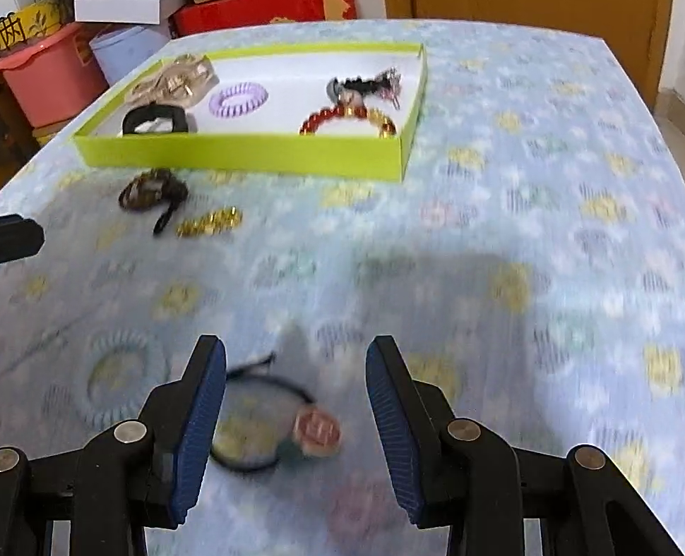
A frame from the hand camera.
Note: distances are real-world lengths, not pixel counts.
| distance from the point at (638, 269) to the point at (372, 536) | 18 cm |
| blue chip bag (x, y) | not in this picture |
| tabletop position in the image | (541, 204) |
